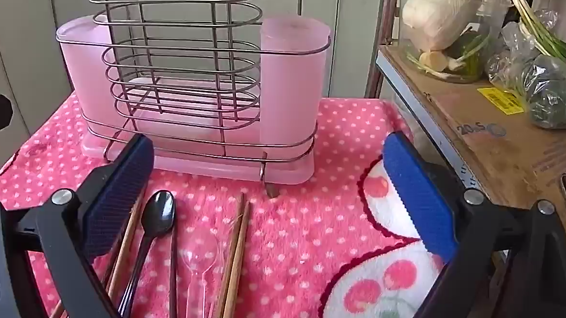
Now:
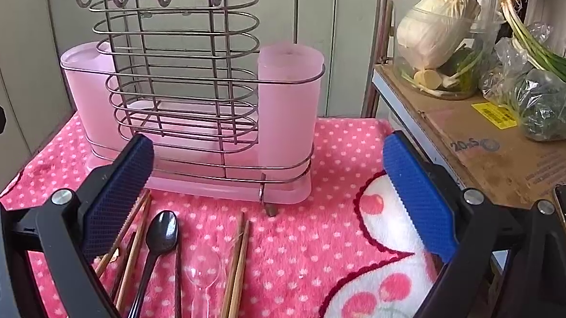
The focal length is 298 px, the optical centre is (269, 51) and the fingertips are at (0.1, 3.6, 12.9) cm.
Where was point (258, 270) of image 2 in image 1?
[258, 254]
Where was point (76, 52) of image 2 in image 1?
[73, 26]
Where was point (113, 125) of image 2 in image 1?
[110, 101]
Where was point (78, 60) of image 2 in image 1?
[75, 33]
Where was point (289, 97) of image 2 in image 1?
[293, 70]
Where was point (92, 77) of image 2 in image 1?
[88, 50]
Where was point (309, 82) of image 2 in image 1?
[313, 54]
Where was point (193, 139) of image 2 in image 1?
[192, 115]
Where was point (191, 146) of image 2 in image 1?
[190, 123]
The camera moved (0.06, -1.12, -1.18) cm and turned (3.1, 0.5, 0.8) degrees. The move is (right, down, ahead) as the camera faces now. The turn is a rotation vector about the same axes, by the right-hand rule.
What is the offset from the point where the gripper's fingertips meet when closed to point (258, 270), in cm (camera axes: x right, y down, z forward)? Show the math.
Same point in image 1: (258, 254)
Lens distortion: too large to triangulate
Estimated depth ≈ 21.7 cm
Right of the camera ≈ -0.9 cm
Down from the camera ≈ 20.0 cm
From the fingertips = (right, down, depth) - fingertips = (-0.9, 20.0, 21.7) - (0.1, 3.6, 12.9) = (-1.0, 16.4, 8.8) cm
Between the fingers? no
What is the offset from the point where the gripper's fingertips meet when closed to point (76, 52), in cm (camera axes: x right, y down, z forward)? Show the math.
Same point in image 1: (73, 26)
Lens distortion: too large to triangulate
Estimated depth ≈ 28.1 cm
Right of the camera ≈ -21.5 cm
Down from the camera ≈ 0.2 cm
From the fingertips = (right, down, depth) - fingertips = (-21.5, 0.2, 28.1) - (0.1, 3.6, 12.9) = (-21.6, -3.4, 15.2) cm
Between the fingers? no
